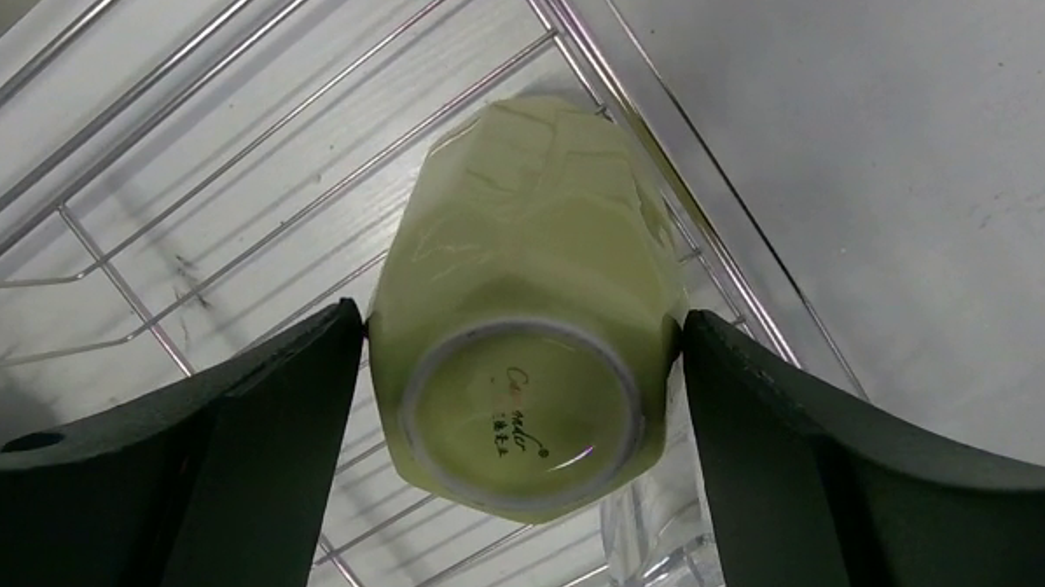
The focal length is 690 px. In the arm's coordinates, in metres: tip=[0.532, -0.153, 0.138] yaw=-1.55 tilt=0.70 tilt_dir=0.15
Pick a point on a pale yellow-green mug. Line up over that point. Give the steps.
Pale yellow-green mug: pixel (528, 304)
Where the gripper would land: (520, 321)
Offset right in the picture ≈ 0.005 m
Offset up in the picture ≈ 0.010 m
Picture right, in the arm's axes = (cos(yaw), sin(yaw)) = (cos(-1.55), sin(-1.55)) = (0.021, -1.000)
Picture up, in the arm's axes = (-sin(yaw), cos(yaw)) = (1.000, 0.021)
Move = offset right × picture right + offset up × picture up = 0.005 × (0.021, -1.000) + 0.010 × (1.000, 0.021) = (0.010, -0.005) m
Goal = tip + move = (0.532, -0.153) + (0.010, -0.005) = (0.542, -0.158) m
Distance to move = √(0.010² + (-0.005)²) = 0.011 m
Lined up before the move (within 0.02 m)? 0.011 < 0.02, so yes
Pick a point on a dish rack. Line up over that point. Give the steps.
Dish rack: pixel (214, 182)
Where the gripper would land: (520, 321)
Offset right in the picture ≈ -0.146 m
Offset up in the picture ≈ 0.015 m
Picture right, in the arm's axes = (cos(yaw), sin(yaw)) = (cos(-1.55), sin(-1.55)) = (0.021, -1.000)
Picture up, in the arm's axes = (-sin(yaw), cos(yaw)) = (1.000, 0.021)
Move = offset right × picture right + offset up × picture up = -0.146 × (0.021, -1.000) + 0.015 × (1.000, 0.021) = (0.012, 0.146) m
Goal = tip + move = (0.532, -0.153) + (0.012, 0.146) = (0.544, -0.007) m
Distance to move = √(0.012² + 0.146²) = 0.146 m
Lined up before the move (within 0.02 m)? 0.146 ≥ 0.02, so no
